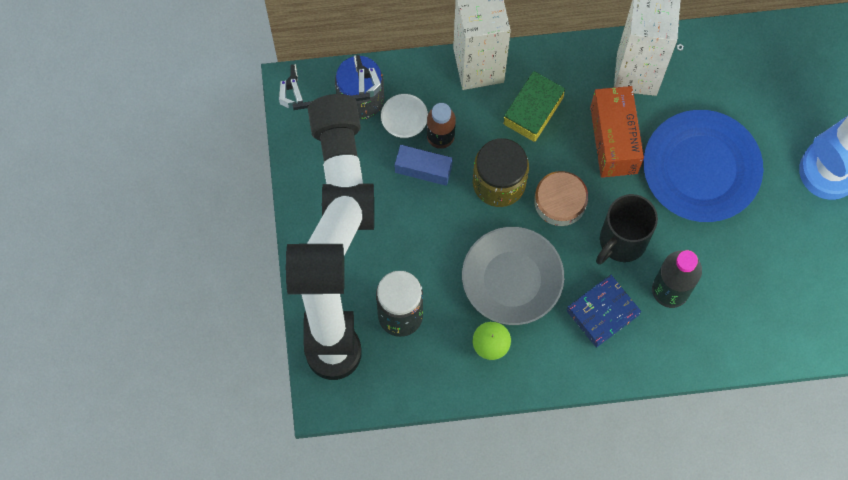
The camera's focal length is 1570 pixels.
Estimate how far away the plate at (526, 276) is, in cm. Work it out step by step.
Actual size ~ 16.1 cm
Endpoints: (462, 276), (563, 276)
Apparent size = 563 - 462 = 101 px
Distance from the camera = focal length * actual size / apparent size = 1570 * 16.1 / 101 = 250.3 cm
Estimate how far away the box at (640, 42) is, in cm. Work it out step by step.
Actual size ~ 8.1 cm
Endpoints: (622, 37), (672, 51)
Apparent size = sqrt((672 - 622)**2 + (51 - 37)**2) = 52 px
Distance from the camera = focal length * actual size / apparent size = 1570 * 8.1 / 52 = 244.6 cm
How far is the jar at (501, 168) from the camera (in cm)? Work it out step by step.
Actual size ~ 11.4 cm
Endpoints: (501, 138), (501, 206)
Apparent size = 206 - 138 = 68 px
Distance from the camera = focal length * actual size / apparent size = 1570 * 11.4 / 68 = 263.2 cm
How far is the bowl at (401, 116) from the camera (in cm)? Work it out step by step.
Actual size ~ 7.4 cm
Endpoints: (381, 116), (426, 116)
Apparent size = 426 - 381 = 45 px
Distance from the camera = focal length * actual size / apparent size = 1570 * 7.4 / 45 = 258.2 cm
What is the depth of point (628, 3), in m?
3.399
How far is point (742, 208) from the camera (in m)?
2.530
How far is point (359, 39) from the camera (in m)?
3.416
